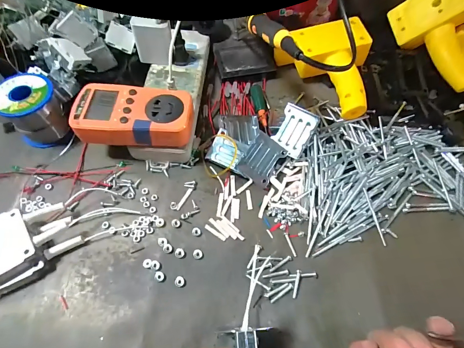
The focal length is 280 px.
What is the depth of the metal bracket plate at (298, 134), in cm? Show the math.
Edge pixels: (310, 111), (288, 156)
Physical size ≈ 6.4 cm
Apparent size = sqrt((310 - 288)^2 + (156 - 111)^2) = 50 px
Depth = focal length * physical size / apparent size = 280 * 6.4 / 50 = 35.8 cm
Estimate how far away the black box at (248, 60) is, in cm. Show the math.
Edge pixels: (215, 57), (273, 57)
Physical size ≈ 9.2 cm
Apparent size = 273 - 215 = 58 px
Depth = focal length * physical size / apparent size = 280 * 9.2 / 58 = 44.4 cm
